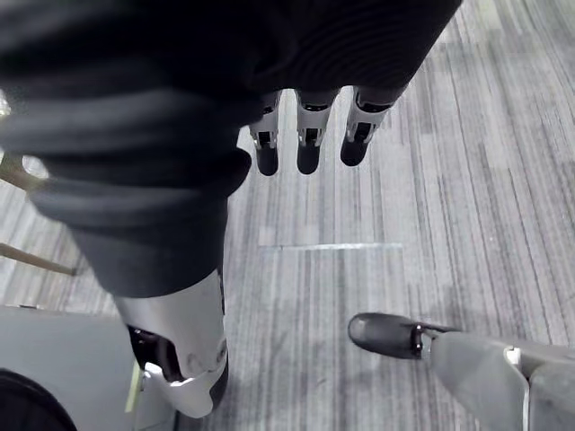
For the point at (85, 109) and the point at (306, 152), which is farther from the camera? The point at (306, 152).
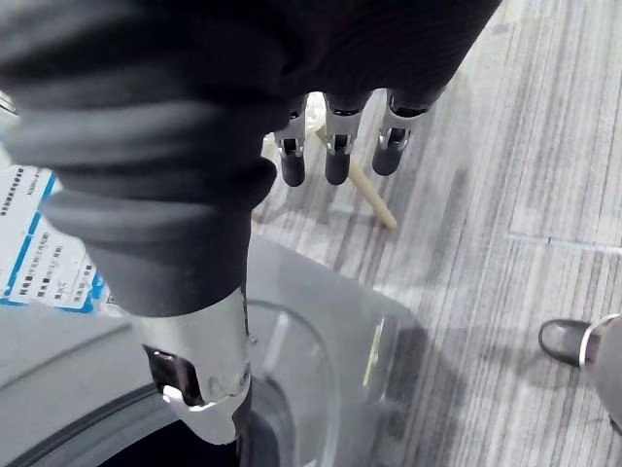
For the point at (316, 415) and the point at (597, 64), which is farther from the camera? The point at (597, 64).
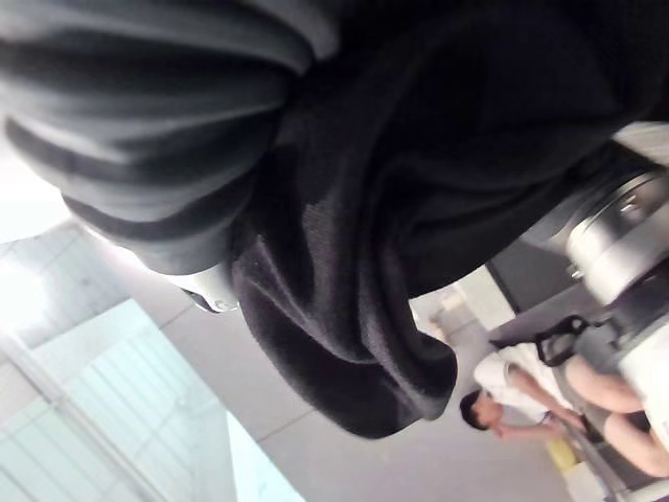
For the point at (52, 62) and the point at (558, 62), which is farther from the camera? The point at (558, 62).
